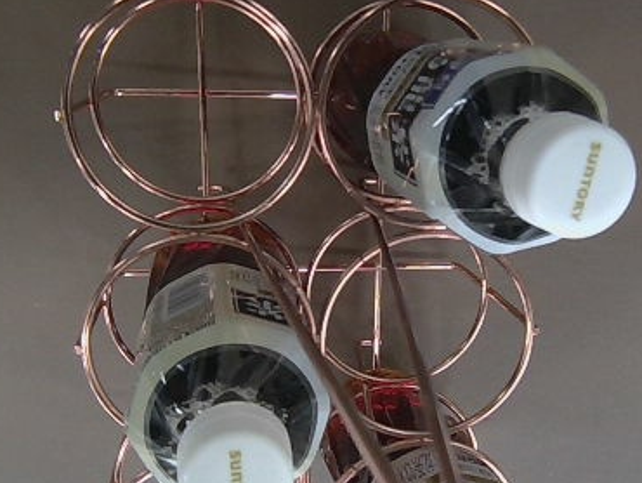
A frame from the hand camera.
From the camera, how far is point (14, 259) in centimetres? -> 43.2 cm
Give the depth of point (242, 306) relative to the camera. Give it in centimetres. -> 28.4 cm
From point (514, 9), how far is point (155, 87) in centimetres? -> 18.4 cm
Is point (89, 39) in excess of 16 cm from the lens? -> Yes
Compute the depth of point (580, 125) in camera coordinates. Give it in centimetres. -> 21.0 cm
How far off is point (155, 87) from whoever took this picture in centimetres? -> 41.2 cm
